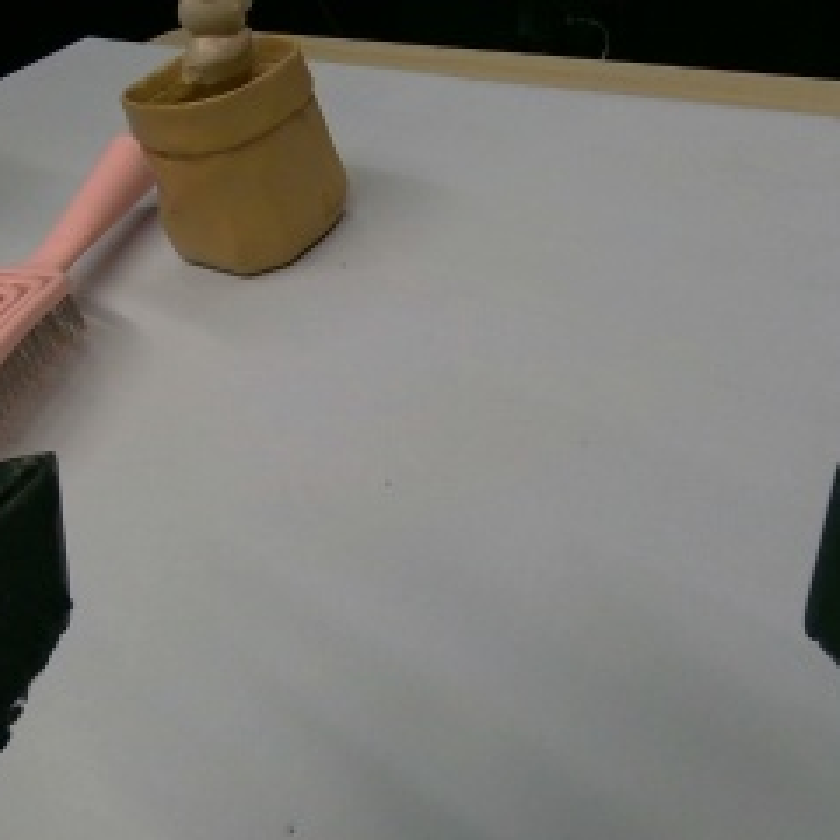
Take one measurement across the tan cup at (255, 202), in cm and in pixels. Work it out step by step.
Real span ≈ 7.3 cm
Opposite edges: (219, 93), (276, 266)
Span in pixels = √((276 − 219)² + (266 − 93)²) = 182 px
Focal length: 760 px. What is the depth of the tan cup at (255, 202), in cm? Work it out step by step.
Distance = focal length × real span ÷ span in pixels = 760 × 7.3 ÷ 182 = 30.5 cm
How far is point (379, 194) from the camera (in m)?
0.368
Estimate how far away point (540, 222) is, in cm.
32.6
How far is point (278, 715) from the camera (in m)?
0.184
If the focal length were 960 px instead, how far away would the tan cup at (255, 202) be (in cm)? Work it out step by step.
Distance = focal length × real span ÷ span in pixels = 960 × 7.3 ÷ 182 = 38.5 cm
